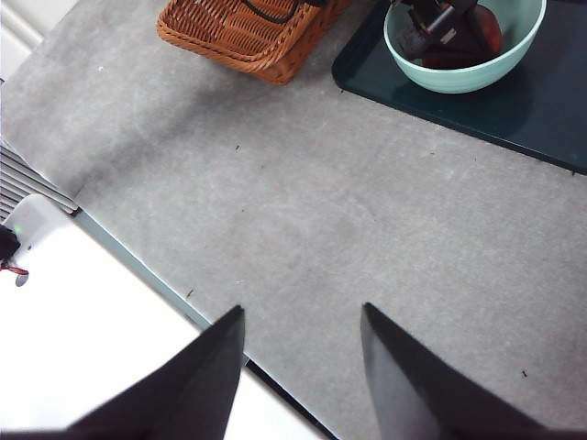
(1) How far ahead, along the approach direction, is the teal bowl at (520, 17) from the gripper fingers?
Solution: Around 27.1 cm.
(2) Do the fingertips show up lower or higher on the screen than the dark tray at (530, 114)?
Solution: Lower.
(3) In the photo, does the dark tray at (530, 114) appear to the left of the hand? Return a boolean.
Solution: False
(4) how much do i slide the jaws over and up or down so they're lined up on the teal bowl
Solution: Right: 17.9 cm, then up: 10.3 cm.
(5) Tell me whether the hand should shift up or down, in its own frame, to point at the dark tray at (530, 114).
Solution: Up.
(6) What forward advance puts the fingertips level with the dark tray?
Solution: Around 23.6 cm.
